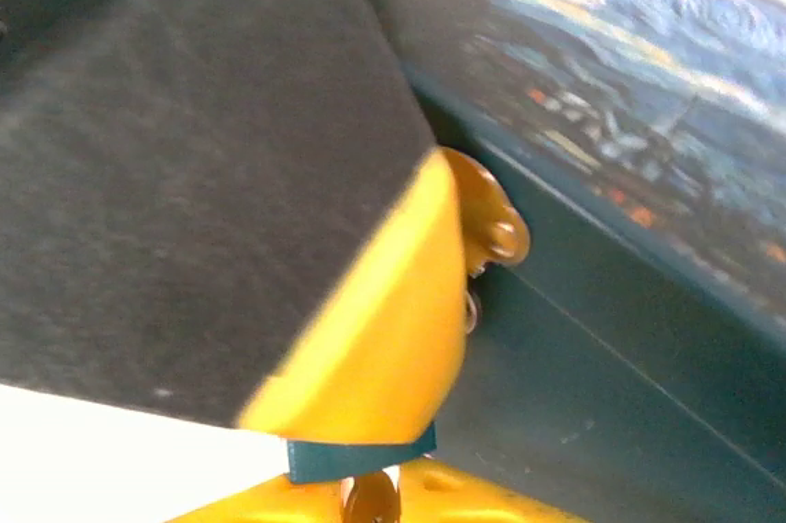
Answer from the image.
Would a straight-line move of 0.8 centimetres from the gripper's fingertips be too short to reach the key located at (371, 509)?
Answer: yes
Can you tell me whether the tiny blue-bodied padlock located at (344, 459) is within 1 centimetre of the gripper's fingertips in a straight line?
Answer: no
